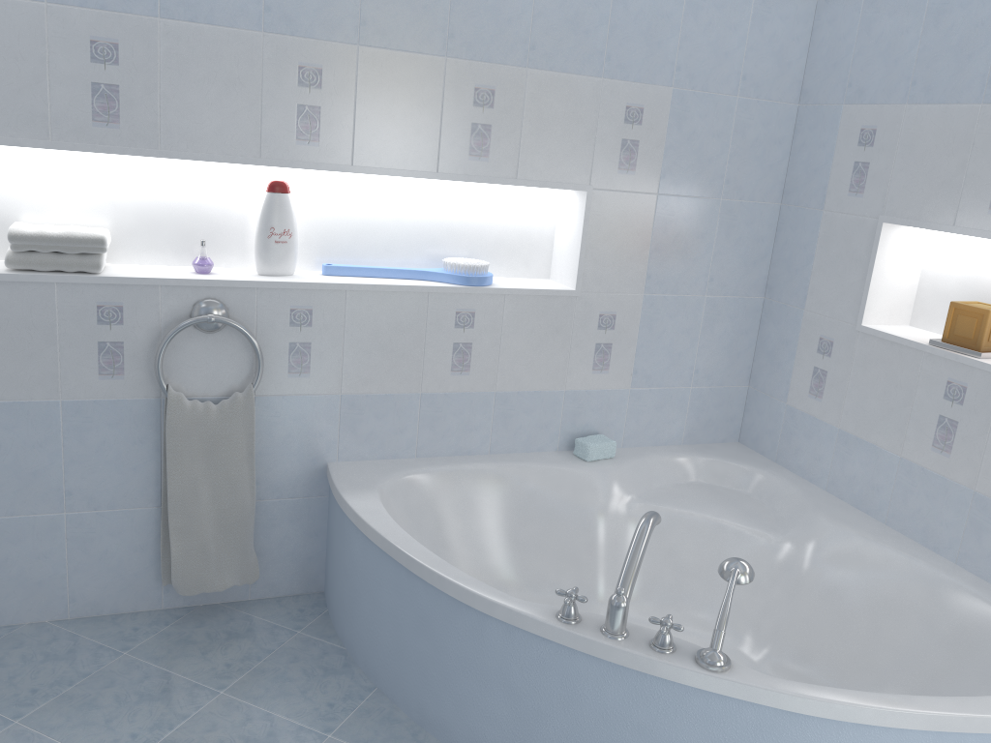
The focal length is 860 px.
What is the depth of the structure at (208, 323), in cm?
240.4
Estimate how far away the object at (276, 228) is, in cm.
250.4
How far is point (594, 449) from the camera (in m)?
2.89
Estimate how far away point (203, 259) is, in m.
2.41
